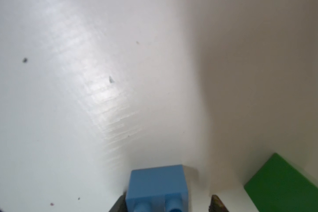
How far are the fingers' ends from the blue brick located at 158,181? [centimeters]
I'd put it at 2.7 cm.
